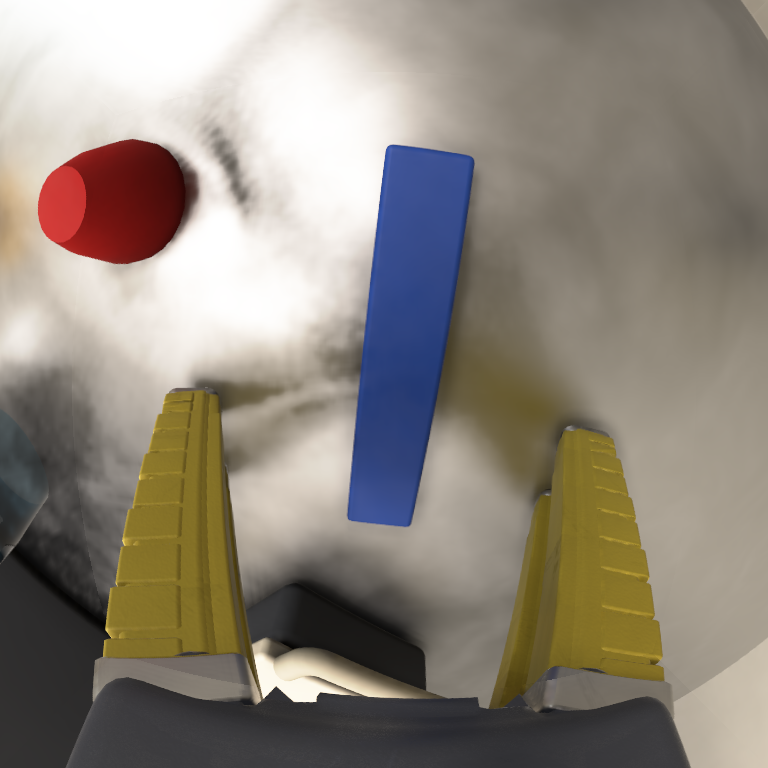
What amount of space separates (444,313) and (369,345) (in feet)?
0.079

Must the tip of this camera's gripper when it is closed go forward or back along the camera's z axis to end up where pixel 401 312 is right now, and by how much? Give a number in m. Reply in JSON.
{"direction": "back", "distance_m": 0.031}

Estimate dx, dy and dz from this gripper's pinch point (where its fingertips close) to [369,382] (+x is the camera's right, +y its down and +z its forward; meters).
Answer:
(-0.006, -0.028, -0.022)

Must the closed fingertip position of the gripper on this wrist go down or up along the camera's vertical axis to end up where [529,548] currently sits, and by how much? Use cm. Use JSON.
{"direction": "down", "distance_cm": 2.9}

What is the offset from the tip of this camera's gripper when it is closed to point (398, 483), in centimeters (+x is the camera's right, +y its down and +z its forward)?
(0.3, 0.7, -0.7)

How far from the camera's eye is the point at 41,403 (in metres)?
0.146

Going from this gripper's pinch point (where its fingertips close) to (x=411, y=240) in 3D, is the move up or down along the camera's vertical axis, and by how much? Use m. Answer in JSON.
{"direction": "up", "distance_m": 0.067}

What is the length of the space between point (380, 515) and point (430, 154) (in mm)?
122

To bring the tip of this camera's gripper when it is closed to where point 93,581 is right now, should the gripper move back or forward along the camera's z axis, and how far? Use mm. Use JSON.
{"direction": "forward", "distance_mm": 57}

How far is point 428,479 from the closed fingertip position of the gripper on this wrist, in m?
0.019

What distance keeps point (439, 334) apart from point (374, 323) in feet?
0.063

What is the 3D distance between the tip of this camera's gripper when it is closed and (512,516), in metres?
0.062

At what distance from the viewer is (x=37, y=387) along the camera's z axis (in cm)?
14.2

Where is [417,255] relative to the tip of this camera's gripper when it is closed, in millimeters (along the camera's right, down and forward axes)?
(7, -63, -38)

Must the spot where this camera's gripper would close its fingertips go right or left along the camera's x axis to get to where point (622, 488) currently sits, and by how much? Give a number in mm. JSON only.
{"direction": "right", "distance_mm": 67}

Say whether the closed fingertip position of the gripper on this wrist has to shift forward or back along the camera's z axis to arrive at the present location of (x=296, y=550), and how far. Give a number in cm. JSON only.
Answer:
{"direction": "forward", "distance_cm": 2.5}

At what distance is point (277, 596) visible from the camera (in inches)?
6.66

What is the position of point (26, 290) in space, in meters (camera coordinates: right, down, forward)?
(-0.160, -0.042, 0.123)

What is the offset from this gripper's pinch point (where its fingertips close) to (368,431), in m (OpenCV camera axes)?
(-0.007, -0.012, -0.015)

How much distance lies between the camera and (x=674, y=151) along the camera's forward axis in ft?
0.316
